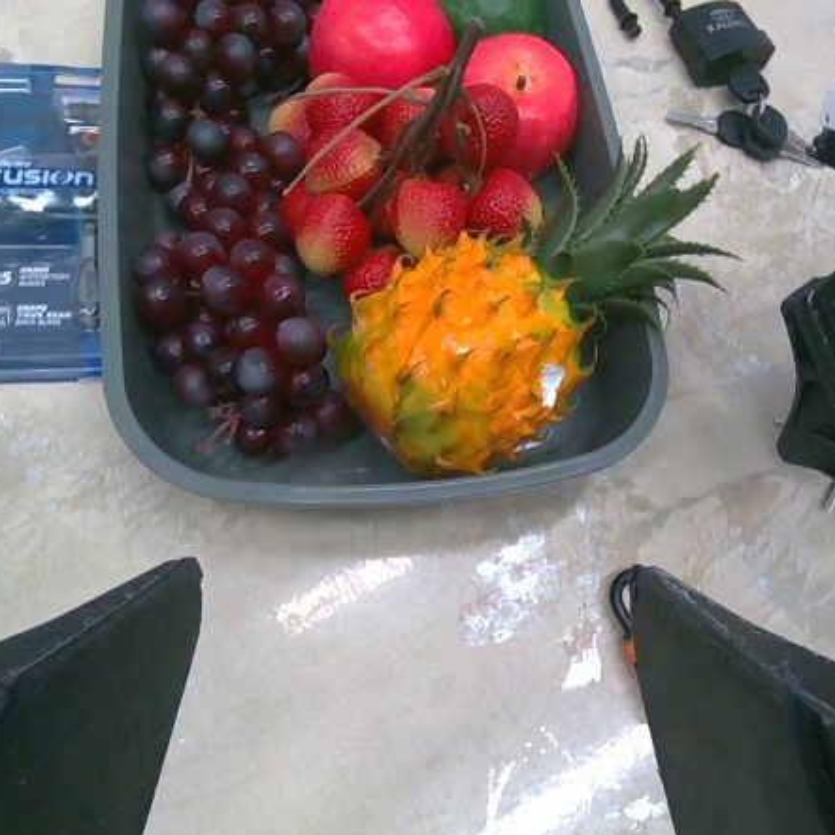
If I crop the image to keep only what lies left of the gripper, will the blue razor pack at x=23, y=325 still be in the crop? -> Yes
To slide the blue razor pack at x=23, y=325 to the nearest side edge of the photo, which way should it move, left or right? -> Left
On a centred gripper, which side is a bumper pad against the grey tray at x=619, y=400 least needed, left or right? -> Left
